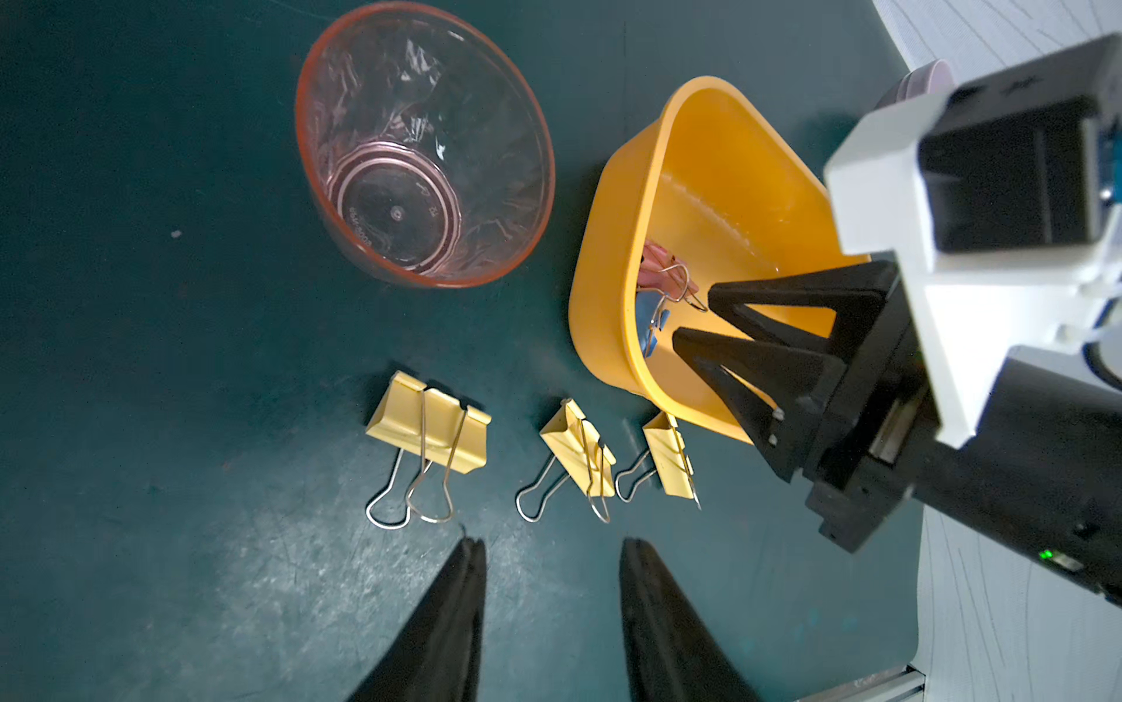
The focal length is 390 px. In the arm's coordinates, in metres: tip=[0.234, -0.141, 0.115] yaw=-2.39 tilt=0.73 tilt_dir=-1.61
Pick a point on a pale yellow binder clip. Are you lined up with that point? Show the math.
Pale yellow binder clip: pixel (418, 420)
Where the gripper would land if it went straight down: (441, 465)
Offset right in the image ≈ -0.010 m
Offset up in the image ≈ 0.020 m
Image right, in the arm's axes = (cos(yaw), sin(yaw)) = (cos(-2.39), sin(-2.39)) = (-0.731, -0.683)
Image up, in the arm's axes = (-sin(yaw), cos(yaw)) = (0.683, -0.731)
Move = offset right · image right + offset up · image up = -0.010 · (-0.731, -0.683) + 0.020 · (0.683, -0.731) = (0.021, -0.008) m
Target = tip + move = (0.234, -0.141) + (0.021, -0.008) = (0.255, -0.149) m
Distance to move = √(0.021² + (-0.008)²) = 0.022 m
Lined up (within 0.02 m)? 0.022 ≥ 0.02, so no
